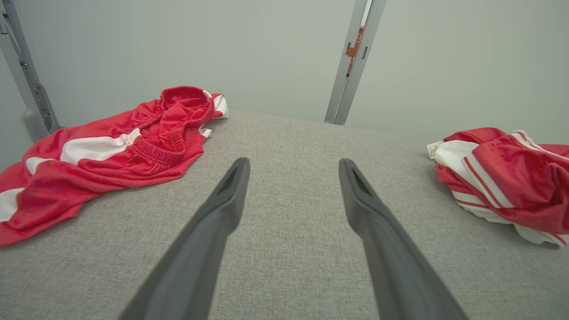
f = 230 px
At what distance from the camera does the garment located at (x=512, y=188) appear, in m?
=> Roughly 0.23 meters.
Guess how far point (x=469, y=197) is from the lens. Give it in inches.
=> I'd say 11 inches.
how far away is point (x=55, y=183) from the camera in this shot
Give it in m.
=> I'd estimate 0.19 meters.
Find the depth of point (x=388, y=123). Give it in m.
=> Its depth is about 0.78 meters.
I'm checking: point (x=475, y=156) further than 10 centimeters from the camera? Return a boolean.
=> True
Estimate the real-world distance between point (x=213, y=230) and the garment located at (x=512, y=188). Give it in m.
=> It's about 0.31 meters.
